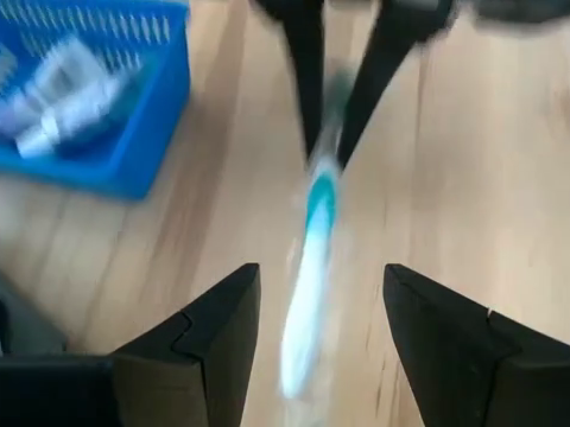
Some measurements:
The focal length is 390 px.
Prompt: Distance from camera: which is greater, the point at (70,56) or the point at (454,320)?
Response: Given the point at (70,56) and the point at (454,320), the farther one from the lens is the point at (70,56).

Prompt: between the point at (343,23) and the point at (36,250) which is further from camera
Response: Between the point at (343,23) and the point at (36,250), the object deeper in the scene is the point at (343,23).

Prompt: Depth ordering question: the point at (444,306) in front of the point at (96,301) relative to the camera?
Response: yes

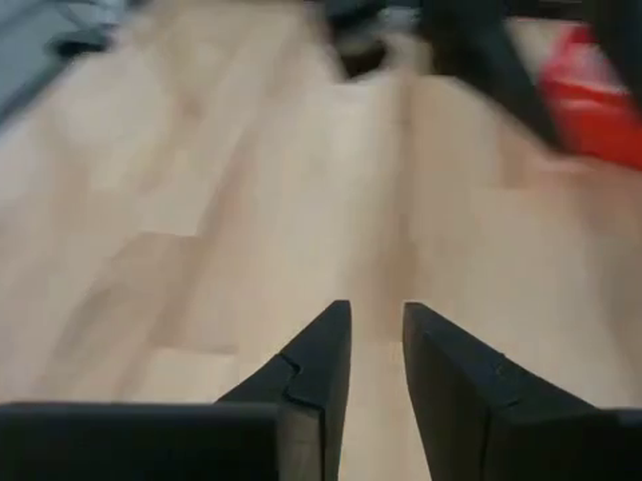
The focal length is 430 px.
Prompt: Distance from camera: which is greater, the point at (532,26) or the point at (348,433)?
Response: Given the point at (532,26) and the point at (348,433), the farther one from the lens is the point at (532,26).

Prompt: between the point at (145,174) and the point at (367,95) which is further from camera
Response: Between the point at (145,174) and the point at (367,95), the object deeper in the scene is the point at (367,95).

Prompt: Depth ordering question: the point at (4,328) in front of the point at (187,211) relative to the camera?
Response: yes

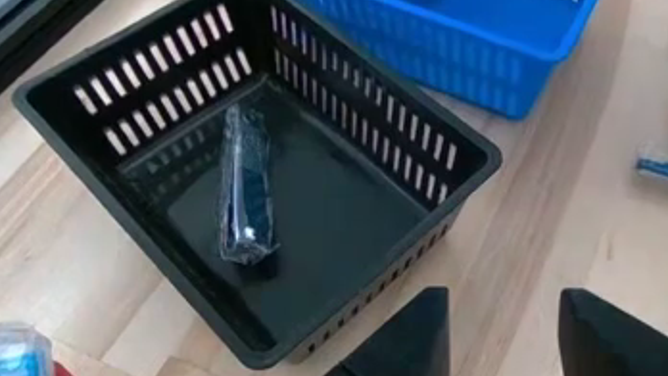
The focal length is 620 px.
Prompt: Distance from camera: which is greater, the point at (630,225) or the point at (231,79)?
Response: Given the point at (630,225) and the point at (231,79), the farther one from the lens is the point at (231,79).

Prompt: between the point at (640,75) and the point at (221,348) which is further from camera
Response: Between the point at (640,75) and the point at (221,348), the object deeper in the scene is the point at (640,75).

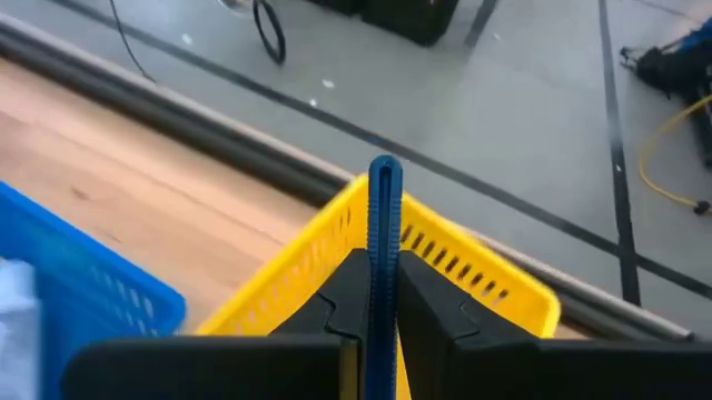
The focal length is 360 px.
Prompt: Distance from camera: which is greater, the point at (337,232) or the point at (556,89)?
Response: Given the point at (337,232) and the point at (556,89), the farther one from the lens is the point at (556,89).

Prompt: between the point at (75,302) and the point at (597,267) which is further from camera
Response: Between the point at (75,302) and the point at (597,267), the object deeper in the scene is the point at (597,267).

